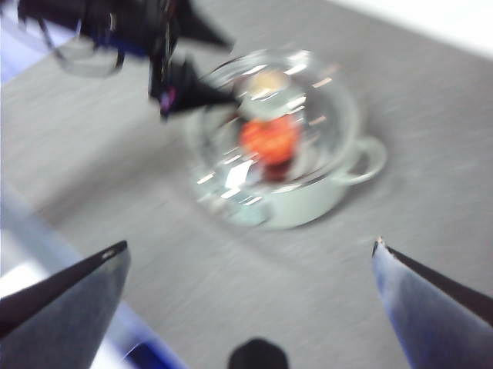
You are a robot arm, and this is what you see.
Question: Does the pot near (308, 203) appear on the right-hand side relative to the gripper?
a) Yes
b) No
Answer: a)

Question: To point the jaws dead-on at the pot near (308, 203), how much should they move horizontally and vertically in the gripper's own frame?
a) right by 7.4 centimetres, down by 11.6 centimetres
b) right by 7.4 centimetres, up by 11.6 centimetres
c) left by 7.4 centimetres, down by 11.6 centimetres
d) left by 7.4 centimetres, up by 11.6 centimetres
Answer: a)

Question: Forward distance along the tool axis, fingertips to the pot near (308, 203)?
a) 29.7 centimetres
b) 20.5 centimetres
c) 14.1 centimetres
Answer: a)

